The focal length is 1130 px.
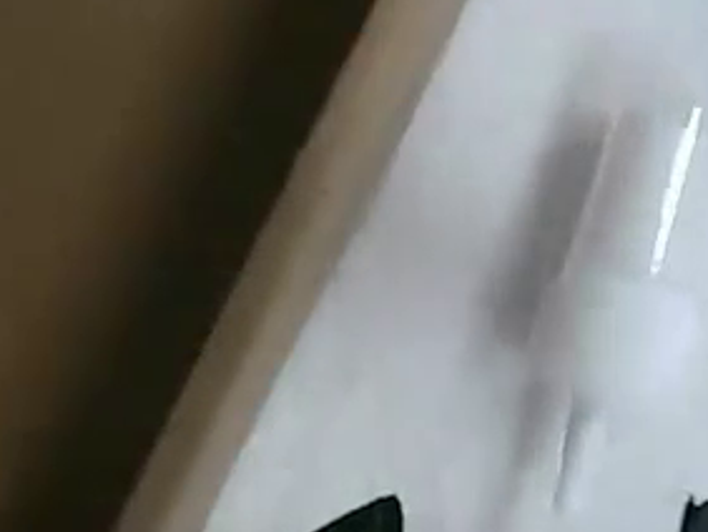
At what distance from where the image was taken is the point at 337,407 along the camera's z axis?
0.17 m

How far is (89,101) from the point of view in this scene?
173mm

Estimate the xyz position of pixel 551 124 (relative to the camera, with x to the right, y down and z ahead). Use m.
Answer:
(0.029, -0.021, 0.168)

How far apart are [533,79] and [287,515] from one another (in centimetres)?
7.4

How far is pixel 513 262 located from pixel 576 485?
0.114 ft

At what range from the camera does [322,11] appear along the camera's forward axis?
0.17 meters

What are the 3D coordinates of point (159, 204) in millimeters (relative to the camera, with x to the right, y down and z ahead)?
(-28, -9, 171)

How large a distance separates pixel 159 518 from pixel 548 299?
2.52 inches

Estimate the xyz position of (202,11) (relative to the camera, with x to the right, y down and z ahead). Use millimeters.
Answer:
(-21, -36, 171)

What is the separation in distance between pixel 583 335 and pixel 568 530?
1.16 inches

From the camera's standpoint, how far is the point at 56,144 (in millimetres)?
173

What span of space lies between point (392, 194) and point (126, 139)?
39 mm

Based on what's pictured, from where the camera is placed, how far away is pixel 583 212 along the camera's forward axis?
0.17 metres

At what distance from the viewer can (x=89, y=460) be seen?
0.17 meters

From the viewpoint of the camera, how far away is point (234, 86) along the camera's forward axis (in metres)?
0.17

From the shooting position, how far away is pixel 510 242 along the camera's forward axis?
16.8cm

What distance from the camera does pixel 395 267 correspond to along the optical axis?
0.17 metres

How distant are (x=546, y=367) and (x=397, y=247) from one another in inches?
1.12
